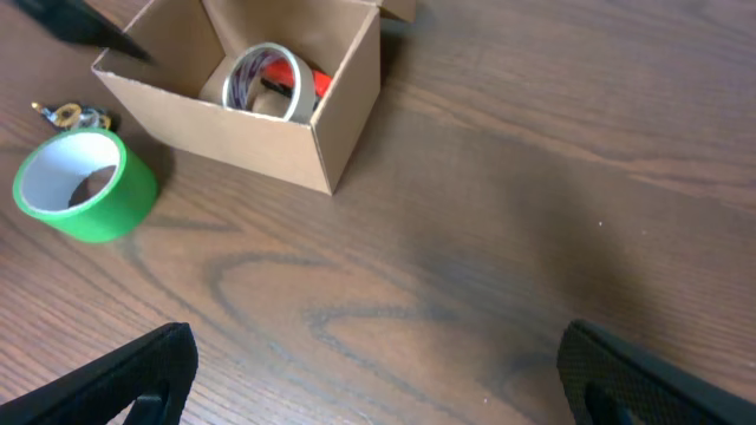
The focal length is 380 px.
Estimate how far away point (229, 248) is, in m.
0.33
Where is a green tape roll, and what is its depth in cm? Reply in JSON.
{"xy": [88, 149], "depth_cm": 34.3}
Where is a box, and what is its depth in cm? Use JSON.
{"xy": [195, 33], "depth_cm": 37.9}
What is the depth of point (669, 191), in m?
0.34
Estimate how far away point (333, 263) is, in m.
0.32
